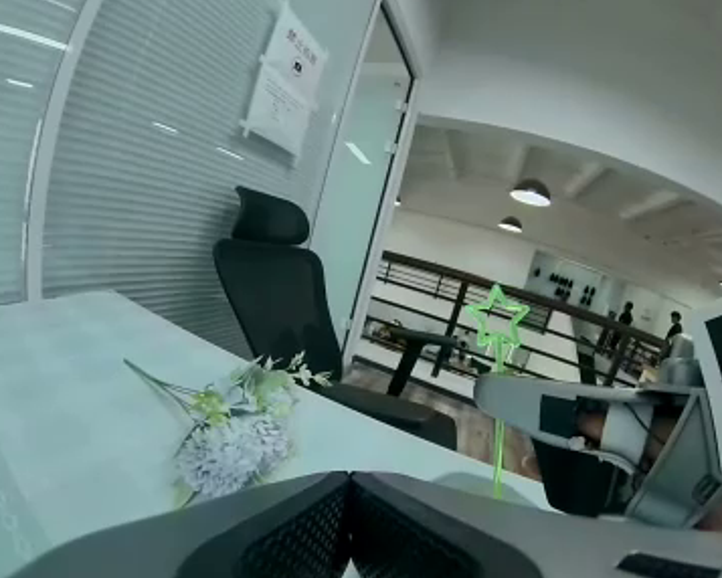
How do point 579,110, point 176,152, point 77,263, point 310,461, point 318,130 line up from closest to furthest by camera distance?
point 310,461, point 77,263, point 176,152, point 318,130, point 579,110

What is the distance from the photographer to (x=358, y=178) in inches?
73.08

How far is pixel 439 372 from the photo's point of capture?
2.642 m

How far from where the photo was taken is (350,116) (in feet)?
4.672

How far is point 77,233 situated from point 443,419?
1201 millimetres

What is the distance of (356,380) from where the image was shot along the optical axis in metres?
2.307

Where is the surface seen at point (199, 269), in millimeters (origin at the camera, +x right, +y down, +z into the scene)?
(-509, -68, 902)

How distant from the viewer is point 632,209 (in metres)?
3.981

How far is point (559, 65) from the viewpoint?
1.937 metres

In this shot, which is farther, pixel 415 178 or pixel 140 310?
pixel 415 178

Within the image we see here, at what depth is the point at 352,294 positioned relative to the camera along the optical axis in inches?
93.30

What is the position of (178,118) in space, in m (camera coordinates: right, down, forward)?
(-0.468, -0.457, 0.687)

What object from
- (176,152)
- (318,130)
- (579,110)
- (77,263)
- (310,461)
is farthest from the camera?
(579,110)

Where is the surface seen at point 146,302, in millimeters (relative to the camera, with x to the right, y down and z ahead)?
(-593, 26, 747)

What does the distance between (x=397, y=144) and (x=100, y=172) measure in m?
2.068

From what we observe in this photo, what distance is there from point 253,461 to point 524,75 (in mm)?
2935

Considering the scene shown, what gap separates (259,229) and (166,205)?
11.20 inches

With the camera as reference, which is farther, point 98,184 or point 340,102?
point 340,102

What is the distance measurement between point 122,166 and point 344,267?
5.094 ft

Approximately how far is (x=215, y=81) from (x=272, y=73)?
232mm

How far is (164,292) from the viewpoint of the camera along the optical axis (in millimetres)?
797

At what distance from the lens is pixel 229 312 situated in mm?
1082

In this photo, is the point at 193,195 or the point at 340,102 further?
the point at 340,102
